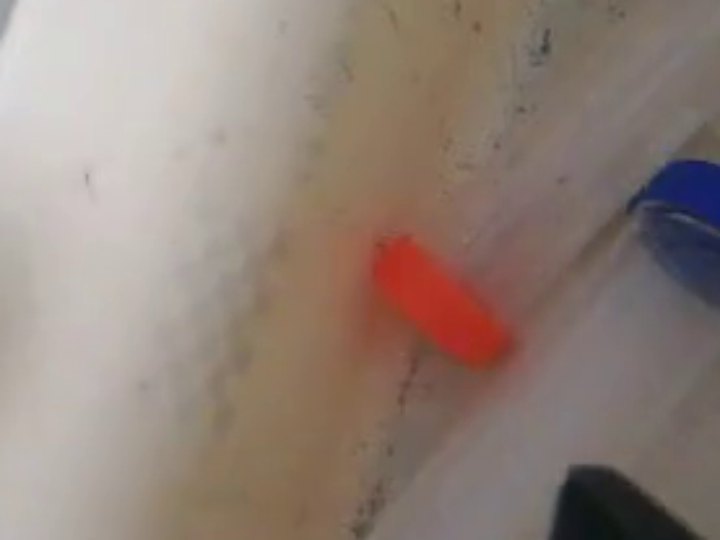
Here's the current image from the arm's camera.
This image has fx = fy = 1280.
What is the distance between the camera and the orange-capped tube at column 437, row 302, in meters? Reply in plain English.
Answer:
The range from the camera to the orange-capped tube at column 437, row 302 is 0.295 m.
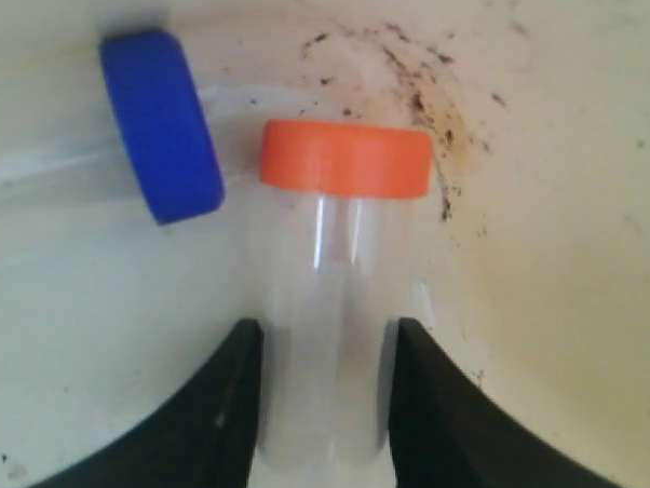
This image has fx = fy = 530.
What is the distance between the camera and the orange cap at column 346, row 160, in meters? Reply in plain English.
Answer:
The range from the camera to the orange cap at column 346, row 160 is 0.087 m.
